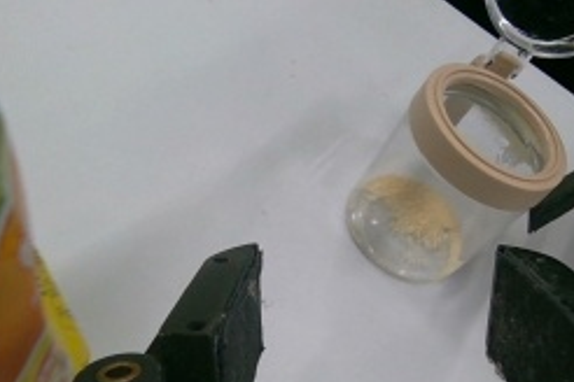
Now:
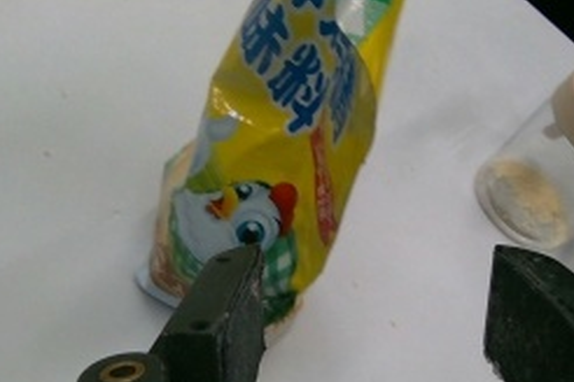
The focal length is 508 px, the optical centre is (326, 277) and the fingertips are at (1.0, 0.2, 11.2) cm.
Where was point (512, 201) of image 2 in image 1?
[390, 228]
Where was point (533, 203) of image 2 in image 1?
[418, 225]
